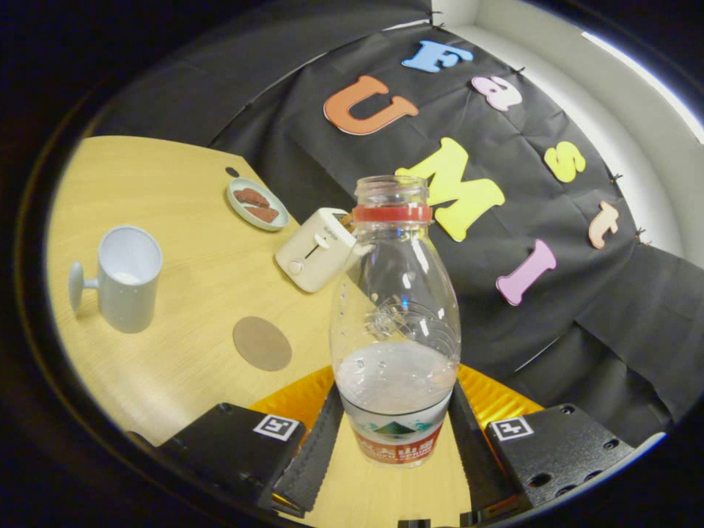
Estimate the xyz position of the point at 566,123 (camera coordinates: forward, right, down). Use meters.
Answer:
(0.608, 0.995, -0.849)

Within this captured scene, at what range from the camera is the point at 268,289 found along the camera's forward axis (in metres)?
0.442

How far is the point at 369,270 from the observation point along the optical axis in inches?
3.60

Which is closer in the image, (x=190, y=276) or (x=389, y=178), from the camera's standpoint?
(x=389, y=178)

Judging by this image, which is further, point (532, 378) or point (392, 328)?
point (532, 378)

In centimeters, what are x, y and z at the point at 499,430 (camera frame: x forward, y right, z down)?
(5.1, 4.7, 6.6)

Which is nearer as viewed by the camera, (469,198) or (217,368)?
(217,368)

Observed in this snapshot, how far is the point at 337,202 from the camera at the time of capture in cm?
79.8

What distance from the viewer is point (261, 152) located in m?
0.801

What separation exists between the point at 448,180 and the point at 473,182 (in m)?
0.096

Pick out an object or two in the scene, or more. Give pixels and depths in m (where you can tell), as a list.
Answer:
- pale grey cup [125,278]
- clear plastic bottle [395,323]
- cream toaster [316,249]: 0.469 m
- small plate [257,204]: 0.628 m
- wooden table [176,198]
- round brown coaster [262,342]: 0.333 m

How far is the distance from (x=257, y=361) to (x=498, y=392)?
0.312 meters

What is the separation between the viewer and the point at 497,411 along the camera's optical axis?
68 millimetres

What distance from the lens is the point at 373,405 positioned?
88 millimetres

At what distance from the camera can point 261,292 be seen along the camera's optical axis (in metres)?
0.420

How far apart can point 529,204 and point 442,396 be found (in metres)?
0.961

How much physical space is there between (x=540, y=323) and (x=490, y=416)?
107.1cm

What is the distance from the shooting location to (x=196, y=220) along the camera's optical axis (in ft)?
1.346
